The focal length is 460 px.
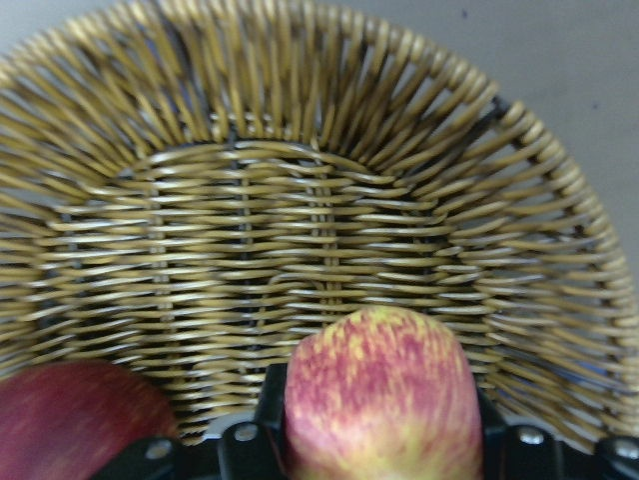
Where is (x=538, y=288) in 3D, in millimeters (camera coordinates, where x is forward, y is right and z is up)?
(168, 78, -18)

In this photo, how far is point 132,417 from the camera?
0.498ft

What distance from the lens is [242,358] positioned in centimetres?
19.1

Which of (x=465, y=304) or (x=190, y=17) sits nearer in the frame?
(x=190, y=17)

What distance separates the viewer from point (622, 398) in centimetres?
15.6

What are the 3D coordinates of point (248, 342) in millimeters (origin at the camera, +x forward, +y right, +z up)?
(189, -31, -42)

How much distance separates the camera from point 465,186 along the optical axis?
0.163 meters

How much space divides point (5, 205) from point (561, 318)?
20.2 centimetres

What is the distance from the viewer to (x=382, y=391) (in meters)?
0.111

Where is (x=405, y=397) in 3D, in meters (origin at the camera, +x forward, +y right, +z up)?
(0.110, 0.020, -0.038)

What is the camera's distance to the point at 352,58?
5.60 inches

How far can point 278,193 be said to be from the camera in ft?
0.575

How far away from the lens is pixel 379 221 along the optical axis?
0.176m

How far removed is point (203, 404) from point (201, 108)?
11.7 cm

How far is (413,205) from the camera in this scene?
6.89 inches

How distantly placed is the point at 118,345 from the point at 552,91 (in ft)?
0.639

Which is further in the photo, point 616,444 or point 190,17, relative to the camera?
point 190,17

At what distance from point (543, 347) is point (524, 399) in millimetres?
24

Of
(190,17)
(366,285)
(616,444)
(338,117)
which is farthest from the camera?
(366,285)

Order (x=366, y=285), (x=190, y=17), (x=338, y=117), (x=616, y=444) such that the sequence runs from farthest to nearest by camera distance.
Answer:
(x=366, y=285), (x=338, y=117), (x=190, y=17), (x=616, y=444)

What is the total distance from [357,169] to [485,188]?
46mm

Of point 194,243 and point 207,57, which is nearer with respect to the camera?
point 207,57
